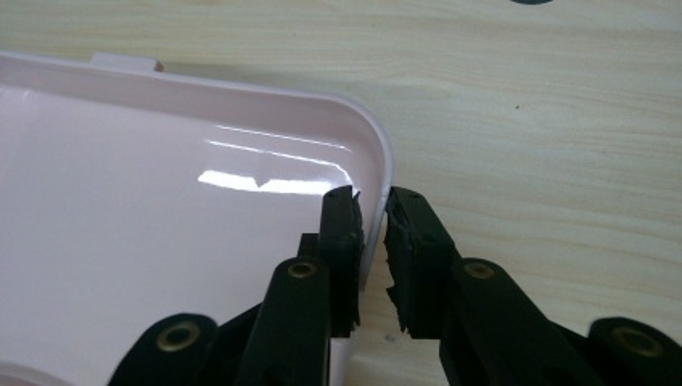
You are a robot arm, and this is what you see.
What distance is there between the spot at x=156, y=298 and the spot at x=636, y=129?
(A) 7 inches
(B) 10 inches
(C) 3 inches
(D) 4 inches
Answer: B
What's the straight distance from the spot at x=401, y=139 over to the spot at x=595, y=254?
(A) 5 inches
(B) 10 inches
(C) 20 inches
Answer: A
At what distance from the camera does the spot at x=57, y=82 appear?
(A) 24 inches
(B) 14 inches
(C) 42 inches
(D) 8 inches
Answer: D
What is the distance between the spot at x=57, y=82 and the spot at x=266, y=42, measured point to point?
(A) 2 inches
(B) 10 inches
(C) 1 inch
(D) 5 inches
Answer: D
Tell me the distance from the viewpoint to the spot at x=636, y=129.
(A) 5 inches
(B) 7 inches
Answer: B
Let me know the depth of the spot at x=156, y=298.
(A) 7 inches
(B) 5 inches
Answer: A
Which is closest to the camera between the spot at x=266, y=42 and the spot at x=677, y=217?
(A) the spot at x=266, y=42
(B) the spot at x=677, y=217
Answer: B
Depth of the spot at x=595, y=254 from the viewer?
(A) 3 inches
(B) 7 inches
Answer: B
